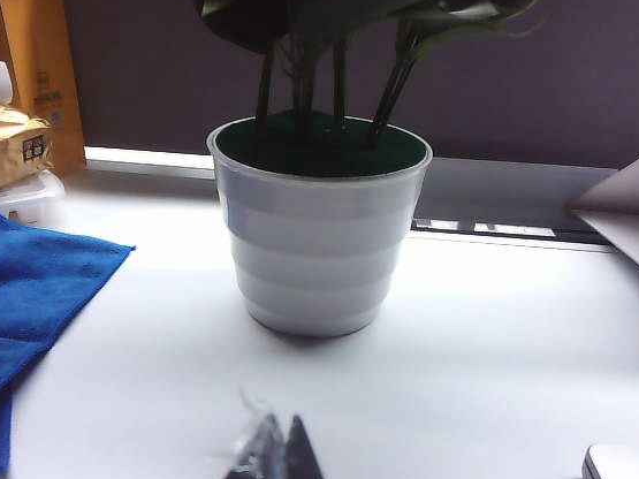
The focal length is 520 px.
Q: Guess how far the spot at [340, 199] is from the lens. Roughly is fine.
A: 31cm.
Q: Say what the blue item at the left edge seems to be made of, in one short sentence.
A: It seems to be made of soft fabric.
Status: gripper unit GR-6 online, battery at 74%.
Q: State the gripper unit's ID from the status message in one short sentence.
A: The gripper unit's ID is GR-6.
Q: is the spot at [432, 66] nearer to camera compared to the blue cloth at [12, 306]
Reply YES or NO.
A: NO.
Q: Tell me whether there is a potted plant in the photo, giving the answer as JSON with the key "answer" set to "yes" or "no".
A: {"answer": "yes"}
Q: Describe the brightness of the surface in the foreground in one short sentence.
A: The surface is very bright and looks overexposed in places.
